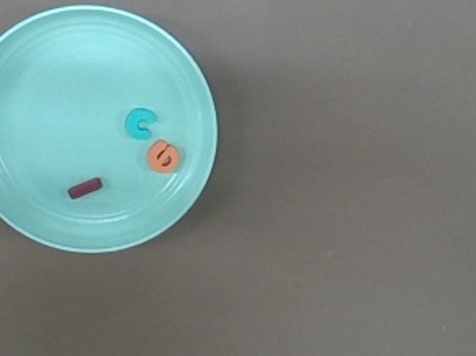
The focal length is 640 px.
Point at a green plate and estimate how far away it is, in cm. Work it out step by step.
Pixel: (54, 89)
Opposite edges: (1, 216), (175, 42)
Span in pixels = √((175 − 1)² + (216 − 42)²) = 246 px
Actual span ≈ 19.6 cm
Distance from the camera = focal length × actual span ÷ span in pixels = 640 × 19.6 ÷ 246 = 51.0 cm
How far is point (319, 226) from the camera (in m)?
0.541
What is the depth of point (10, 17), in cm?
48.9
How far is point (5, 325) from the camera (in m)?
0.560
